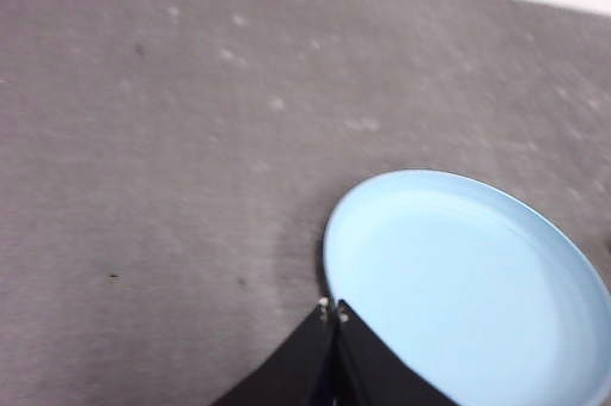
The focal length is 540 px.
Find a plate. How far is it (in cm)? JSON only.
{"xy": [471, 285], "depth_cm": 38.4}
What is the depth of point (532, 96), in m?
0.622
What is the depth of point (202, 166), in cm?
40.3
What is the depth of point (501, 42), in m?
0.706
